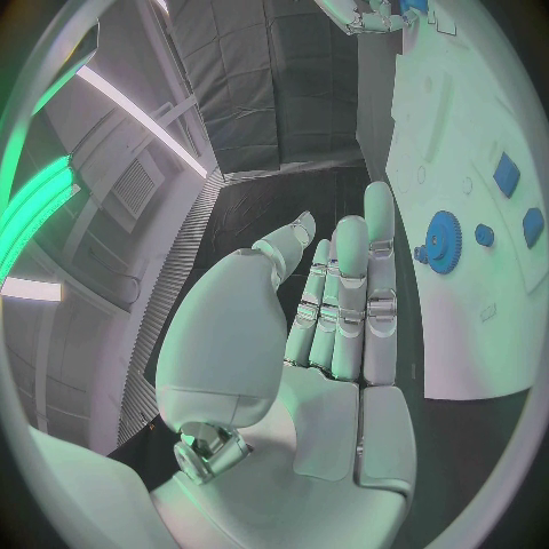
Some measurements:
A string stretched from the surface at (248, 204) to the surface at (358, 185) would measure 77 cm.
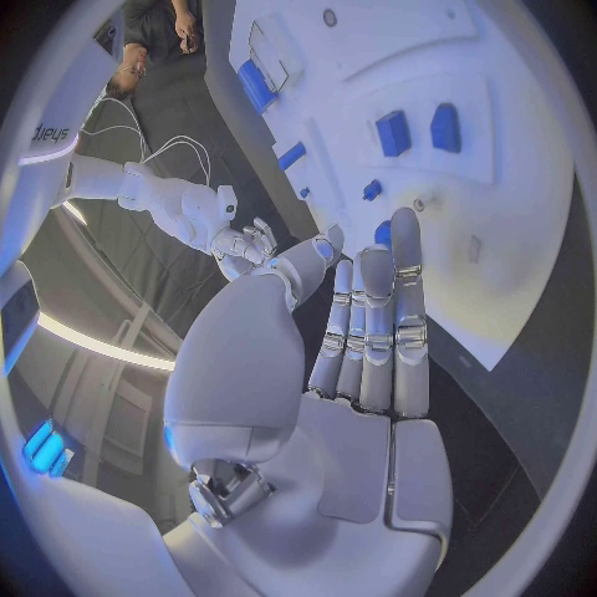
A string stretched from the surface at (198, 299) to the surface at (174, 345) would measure 151 cm.
